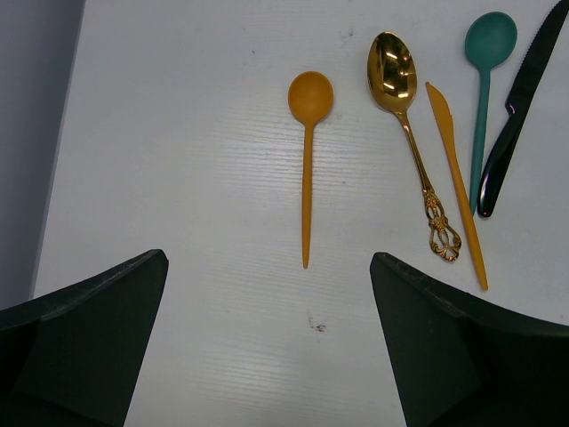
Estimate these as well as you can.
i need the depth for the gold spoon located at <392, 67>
The gold spoon located at <392, 67> sits about 294 mm away.
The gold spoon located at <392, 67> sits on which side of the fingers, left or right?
Looks like right.
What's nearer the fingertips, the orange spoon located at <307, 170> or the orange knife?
Go with the orange spoon.
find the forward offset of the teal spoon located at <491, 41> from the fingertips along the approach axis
Approximately 226 mm.
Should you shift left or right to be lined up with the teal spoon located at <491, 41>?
My answer: right.
